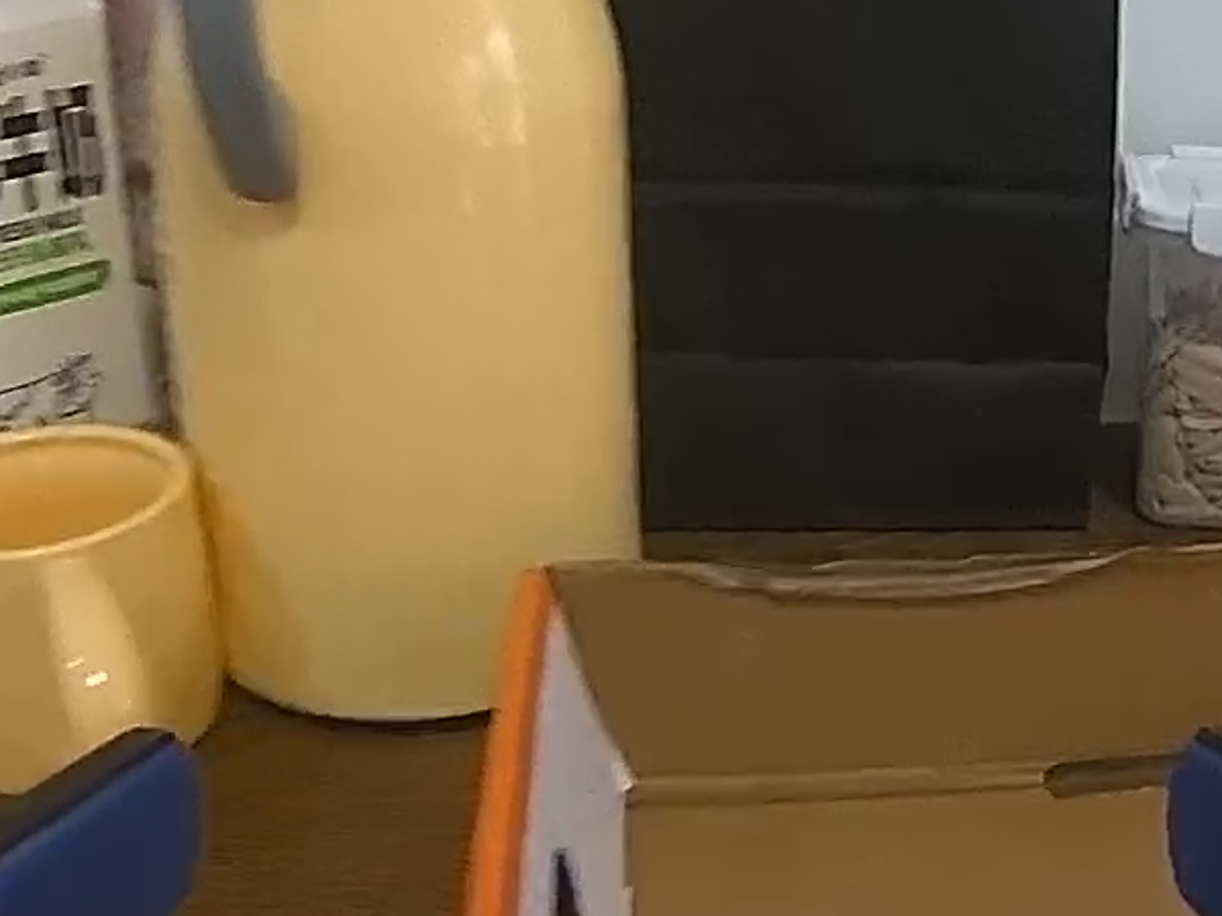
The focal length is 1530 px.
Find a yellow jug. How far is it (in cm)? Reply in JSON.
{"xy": [386, 66], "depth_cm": 37.6}
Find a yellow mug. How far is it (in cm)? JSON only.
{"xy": [45, 572], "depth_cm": 36.2}
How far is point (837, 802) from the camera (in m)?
0.384
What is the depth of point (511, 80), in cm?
39.6
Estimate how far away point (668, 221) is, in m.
0.536
